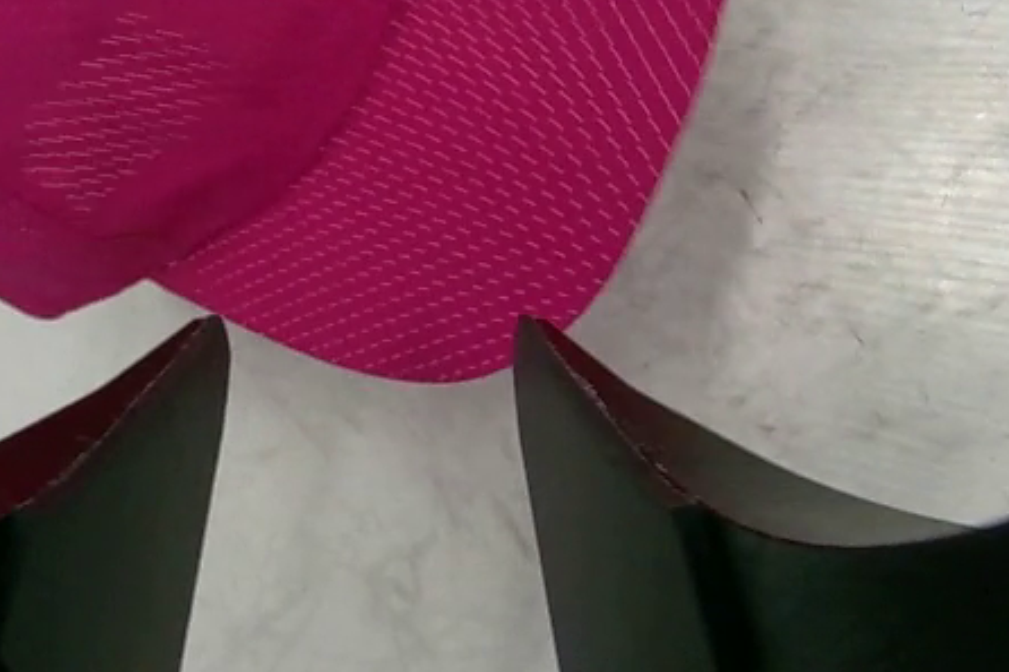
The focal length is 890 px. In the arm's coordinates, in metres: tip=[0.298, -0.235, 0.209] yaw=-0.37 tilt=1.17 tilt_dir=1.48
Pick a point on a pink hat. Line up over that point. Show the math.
Pink hat: pixel (229, 93)
Going straight down, the gripper lands at: (685, 376)
Error right in the image ~ -0.046 m
Error up in the image ~ 0.057 m
Image right, in the arm's axes = (cos(yaw), sin(yaw)) = (cos(-0.37), sin(-0.37)) = (0.932, -0.362)
Image up, in the arm's axes = (-sin(yaw), cos(yaw)) = (0.362, 0.932)
Move = error right * image right + error up * image up = -0.046 * (0.932, -0.362) + 0.057 * (0.362, 0.932) = (-0.022, 0.070) m
New position = tip + move = (0.298, -0.235) + (-0.022, 0.070) = (0.276, -0.165) m
Distance to move = sqrt((-0.022)**2 + 0.070**2) = 0.073 m
Lined up to begin with (within 0.02 m)? 0.073 >= 0.02, so no
